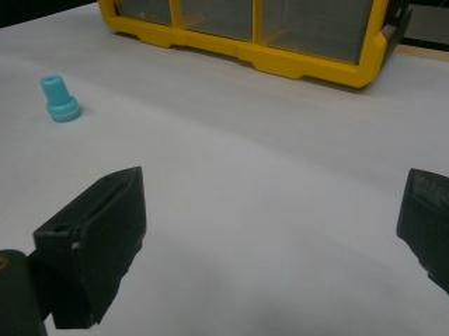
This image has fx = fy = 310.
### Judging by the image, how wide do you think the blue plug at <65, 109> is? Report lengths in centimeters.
2.3 centimeters

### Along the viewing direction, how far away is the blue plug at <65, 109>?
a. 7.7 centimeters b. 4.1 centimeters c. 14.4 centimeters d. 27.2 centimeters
d

